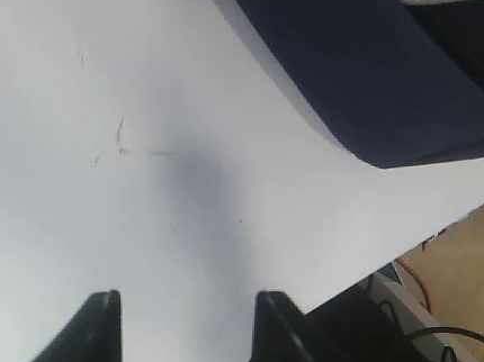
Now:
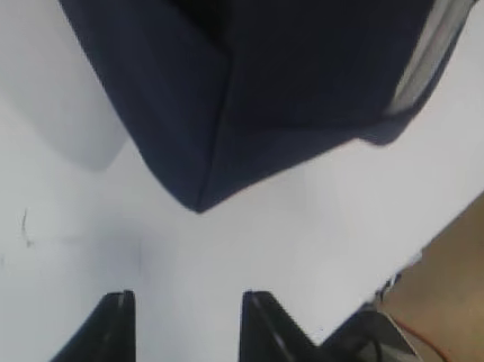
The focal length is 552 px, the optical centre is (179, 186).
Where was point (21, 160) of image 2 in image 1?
[125, 70]
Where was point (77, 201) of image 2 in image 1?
[170, 118]
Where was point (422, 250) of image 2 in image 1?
[470, 209]
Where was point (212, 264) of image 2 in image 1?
[281, 194]
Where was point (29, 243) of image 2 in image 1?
[122, 150]
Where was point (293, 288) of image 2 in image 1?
[349, 226]
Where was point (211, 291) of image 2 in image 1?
[276, 218]
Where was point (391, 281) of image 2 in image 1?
[435, 232]
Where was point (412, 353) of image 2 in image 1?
[398, 281]
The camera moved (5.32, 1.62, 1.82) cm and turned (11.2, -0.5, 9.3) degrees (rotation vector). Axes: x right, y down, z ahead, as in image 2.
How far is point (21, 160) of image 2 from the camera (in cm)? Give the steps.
Same point in image 1: (125, 70)
Lens distortion: small
Without the rotation = (125, 70) rotated by (-11.2, 0.5, -9.3) degrees = (122, 189)
Shift in x = 122 - 21 = 101 px
Pixels from centre = 122 - 179 = -57 px
Depth = (focal length * move right - pixels from centre * move ahead) / shift = (552 * 5.32 - (-57) * 1.82) / 101 = (2936.64 - (-103.74)) / 101 = 3040.38 / 101 = 30.1 cm
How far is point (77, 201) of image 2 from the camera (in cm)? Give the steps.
Same point in image 1: (170, 118)
Lens distortion: small
Without the rotation = (170, 118) rotated by (-11.2, 0.5, -9.3) degrees = (173, 228)
Shift in x = 173 - 77 = 96 px
Pixels from centre = 173 - 179 = -6 px
Depth = (focal length * move right - pixels from centre * move ahead) / shift = (552 * 5.32 - (-6) * 1.82) / 96 = (2936.64 - (-10.92)) / 96 = 2947.56 / 96 = 30.7 cm
